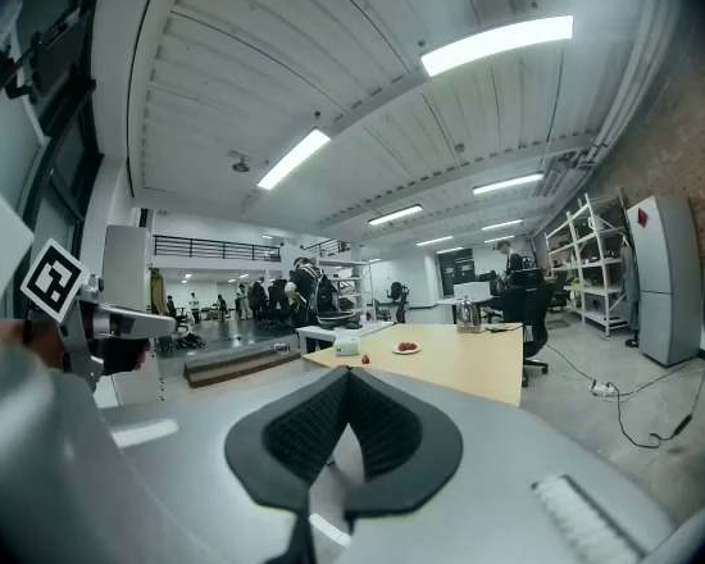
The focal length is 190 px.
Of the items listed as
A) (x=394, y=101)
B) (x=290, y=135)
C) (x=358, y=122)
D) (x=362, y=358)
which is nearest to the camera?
(x=362, y=358)

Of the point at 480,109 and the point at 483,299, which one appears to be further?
the point at 483,299

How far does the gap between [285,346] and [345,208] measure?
301.6 cm

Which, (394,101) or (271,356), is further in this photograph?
(271,356)

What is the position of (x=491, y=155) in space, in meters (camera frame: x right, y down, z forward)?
(2.138, -1.911, 2.252)

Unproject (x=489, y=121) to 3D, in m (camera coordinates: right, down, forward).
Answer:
(1.642, -1.905, 1.598)

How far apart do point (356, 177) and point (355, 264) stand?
253.3 cm

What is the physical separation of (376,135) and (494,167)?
1.889 metres

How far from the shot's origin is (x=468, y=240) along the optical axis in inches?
199.04

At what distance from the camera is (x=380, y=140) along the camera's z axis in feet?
6.697

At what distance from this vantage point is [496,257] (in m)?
4.867

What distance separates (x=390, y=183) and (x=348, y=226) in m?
2.067

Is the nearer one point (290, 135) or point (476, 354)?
point (476, 354)

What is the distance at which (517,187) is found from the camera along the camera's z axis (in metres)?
3.189

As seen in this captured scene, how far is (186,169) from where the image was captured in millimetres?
1916

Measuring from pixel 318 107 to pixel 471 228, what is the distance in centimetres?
504.2

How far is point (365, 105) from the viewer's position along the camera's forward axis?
4.674 ft

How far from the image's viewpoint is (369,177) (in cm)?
287.5

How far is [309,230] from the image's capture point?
457.9 cm

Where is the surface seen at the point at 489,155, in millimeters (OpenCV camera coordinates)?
(2092, -1906, 2259)

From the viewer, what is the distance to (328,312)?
200.8cm

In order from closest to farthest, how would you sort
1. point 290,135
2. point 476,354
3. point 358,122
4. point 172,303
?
1. point 476,354
2. point 358,122
3. point 290,135
4. point 172,303

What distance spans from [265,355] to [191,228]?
6871mm
